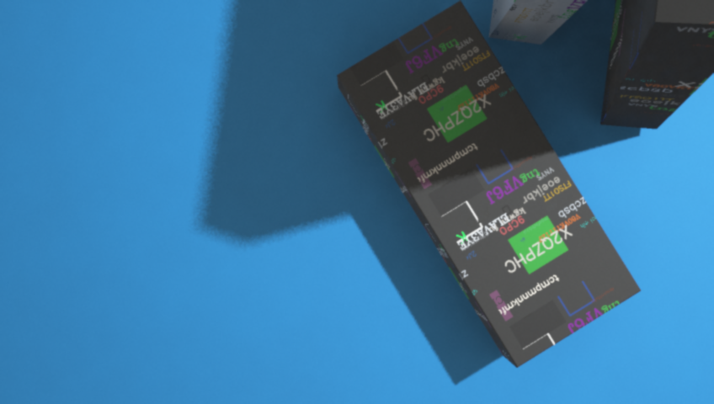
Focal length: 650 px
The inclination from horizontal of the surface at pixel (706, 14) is 16 degrees.
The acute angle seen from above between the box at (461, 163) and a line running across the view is 59 degrees.
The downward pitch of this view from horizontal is 88 degrees.
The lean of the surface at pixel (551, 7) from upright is 0 degrees.
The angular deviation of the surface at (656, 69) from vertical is 0 degrees.
